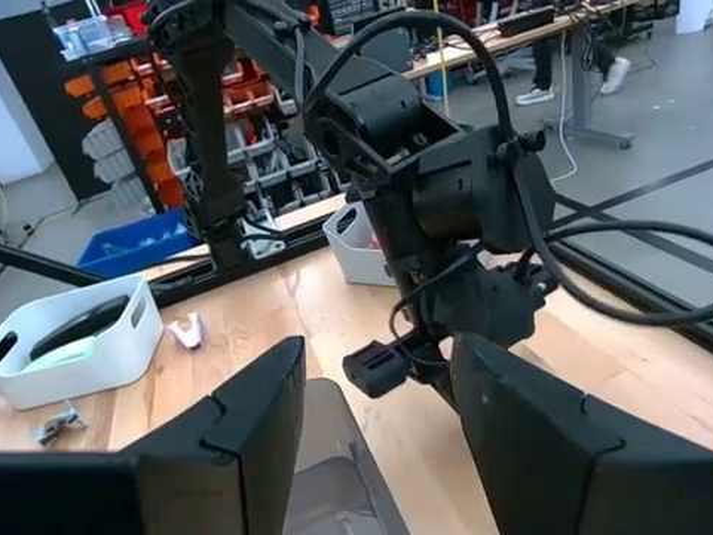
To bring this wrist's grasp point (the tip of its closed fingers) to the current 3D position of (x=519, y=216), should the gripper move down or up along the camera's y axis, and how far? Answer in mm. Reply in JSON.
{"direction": "up", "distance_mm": 50}

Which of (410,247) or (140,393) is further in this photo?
(140,393)

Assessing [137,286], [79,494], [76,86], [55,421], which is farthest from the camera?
[76,86]

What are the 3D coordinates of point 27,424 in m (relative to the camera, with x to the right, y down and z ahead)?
(-0.391, 0.186, 0.543)

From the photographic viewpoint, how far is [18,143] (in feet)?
13.81

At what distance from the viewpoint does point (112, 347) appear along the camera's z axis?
21.21 inches

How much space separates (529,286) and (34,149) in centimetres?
512.5

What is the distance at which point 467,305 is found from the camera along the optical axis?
1.086 feet

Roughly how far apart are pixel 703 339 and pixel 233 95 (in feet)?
7.29

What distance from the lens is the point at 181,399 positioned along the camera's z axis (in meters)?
0.52

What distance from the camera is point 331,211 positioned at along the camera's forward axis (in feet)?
2.67

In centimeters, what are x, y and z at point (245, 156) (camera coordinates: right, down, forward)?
(-54.8, -54.4, 233.7)

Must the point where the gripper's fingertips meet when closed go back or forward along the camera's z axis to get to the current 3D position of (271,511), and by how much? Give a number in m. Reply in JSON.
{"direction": "back", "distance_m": 0.038}

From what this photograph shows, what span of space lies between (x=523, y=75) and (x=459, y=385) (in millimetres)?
5096

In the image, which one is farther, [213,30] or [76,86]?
[76,86]

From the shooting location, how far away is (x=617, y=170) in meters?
2.80

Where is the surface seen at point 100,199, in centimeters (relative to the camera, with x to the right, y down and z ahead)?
(-241.4, -63.6, 437.2)

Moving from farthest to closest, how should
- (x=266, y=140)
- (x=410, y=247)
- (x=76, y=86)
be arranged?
(x=76, y=86) > (x=266, y=140) > (x=410, y=247)

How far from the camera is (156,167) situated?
8.912 ft

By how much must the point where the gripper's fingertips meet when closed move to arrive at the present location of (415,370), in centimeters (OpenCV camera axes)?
(3.8, 5.8, 25.0)

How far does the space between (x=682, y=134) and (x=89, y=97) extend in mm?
3662

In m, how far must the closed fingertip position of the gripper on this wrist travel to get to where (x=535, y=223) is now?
0.21

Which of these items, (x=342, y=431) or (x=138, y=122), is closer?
(x=342, y=431)

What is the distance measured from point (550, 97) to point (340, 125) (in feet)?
13.63

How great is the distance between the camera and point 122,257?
2.11 m

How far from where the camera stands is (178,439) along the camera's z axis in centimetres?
5.9

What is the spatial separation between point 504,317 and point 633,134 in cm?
339.4
